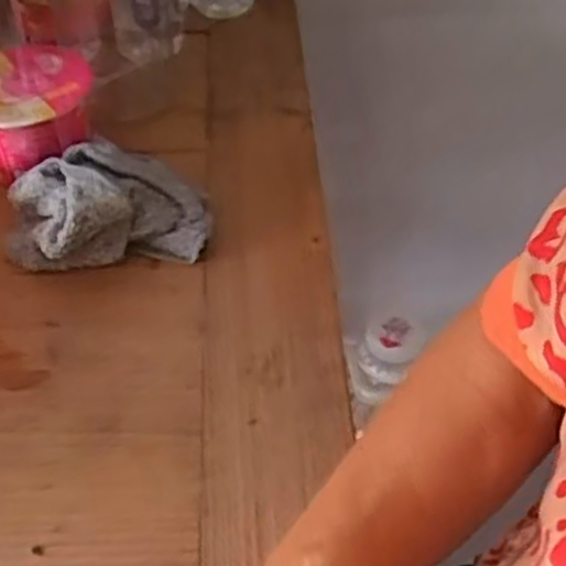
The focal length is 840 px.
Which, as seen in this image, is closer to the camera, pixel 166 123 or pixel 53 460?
pixel 53 460

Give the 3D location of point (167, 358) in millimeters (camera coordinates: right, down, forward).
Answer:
(-68, 44, 498)

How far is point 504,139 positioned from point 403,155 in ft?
0.47

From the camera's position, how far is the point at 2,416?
1.525ft

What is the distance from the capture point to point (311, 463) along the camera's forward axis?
0.45 meters

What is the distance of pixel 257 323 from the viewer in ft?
1.68

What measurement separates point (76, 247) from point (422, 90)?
0.59 metres

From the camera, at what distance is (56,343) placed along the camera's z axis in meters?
0.50

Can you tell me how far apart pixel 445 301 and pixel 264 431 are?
692mm

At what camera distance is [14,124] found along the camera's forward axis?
1.745ft

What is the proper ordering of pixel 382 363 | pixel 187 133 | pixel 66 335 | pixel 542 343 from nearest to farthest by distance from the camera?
pixel 542 343 → pixel 66 335 → pixel 187 133 → pixel 382 363

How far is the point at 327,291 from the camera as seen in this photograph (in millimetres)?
533

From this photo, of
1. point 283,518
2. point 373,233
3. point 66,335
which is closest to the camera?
point 283,518

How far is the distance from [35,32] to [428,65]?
476 millimetres

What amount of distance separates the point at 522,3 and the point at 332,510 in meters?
0.79

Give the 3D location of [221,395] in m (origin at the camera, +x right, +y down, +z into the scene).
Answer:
(-0.035, 0.063, 0.483)

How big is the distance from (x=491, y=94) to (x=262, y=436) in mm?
705

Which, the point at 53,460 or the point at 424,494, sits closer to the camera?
the point at 424,494

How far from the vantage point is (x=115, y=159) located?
1.814ft

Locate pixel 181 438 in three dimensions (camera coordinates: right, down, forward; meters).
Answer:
(-0.056, 0.083, 0.464)

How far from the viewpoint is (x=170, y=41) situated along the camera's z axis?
69.0cm

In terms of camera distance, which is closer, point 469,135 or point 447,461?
point 447,461

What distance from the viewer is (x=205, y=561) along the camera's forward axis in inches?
16.34
